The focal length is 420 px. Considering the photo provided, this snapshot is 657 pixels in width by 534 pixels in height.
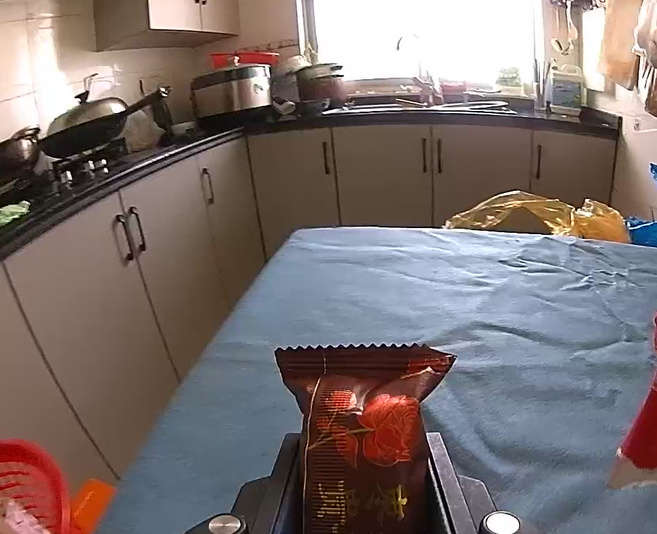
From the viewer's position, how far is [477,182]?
1451 millimetres

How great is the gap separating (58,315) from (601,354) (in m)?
0.96

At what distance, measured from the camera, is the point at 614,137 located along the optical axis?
3.993ft

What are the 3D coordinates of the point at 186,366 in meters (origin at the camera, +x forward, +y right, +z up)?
(1.269, -0.467, -0.308)

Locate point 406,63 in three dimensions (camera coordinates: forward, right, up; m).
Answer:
(1.884, 0.364, 1.036)

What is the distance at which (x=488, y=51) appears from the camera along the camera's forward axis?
5.684ft

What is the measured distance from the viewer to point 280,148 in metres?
1.61

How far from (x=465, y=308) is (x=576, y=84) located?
173.3 centimetres

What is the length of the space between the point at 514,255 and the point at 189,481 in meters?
0.39

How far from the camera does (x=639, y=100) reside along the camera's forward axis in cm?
100.0

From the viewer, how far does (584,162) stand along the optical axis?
129.2cm

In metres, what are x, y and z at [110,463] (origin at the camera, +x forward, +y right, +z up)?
(0.883, -0.581, -0.478)

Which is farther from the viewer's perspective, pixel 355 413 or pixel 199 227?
pixel 199 227

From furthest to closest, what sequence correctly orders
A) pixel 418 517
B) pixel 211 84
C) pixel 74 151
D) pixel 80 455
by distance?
pixel 211 84, pixel 74 151, pixel 80 455, pixel 418 517

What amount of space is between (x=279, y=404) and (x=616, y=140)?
5.107 ft

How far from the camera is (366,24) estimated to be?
1.86 meters

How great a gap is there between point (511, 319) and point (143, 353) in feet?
3.35

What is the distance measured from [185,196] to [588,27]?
1.71m

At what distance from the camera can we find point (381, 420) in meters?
0.09

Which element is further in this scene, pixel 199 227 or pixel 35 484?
pixel 199 227

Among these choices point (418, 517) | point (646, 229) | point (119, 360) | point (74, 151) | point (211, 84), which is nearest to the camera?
point (418, 517)

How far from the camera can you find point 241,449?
222mm

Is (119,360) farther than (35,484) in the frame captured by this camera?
Yes
